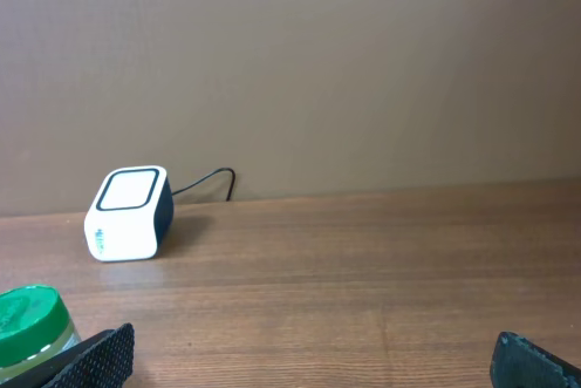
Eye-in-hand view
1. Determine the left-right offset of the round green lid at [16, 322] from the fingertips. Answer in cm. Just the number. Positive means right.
-20.7
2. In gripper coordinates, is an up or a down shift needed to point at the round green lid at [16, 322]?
down
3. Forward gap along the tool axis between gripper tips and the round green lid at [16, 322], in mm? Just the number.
135
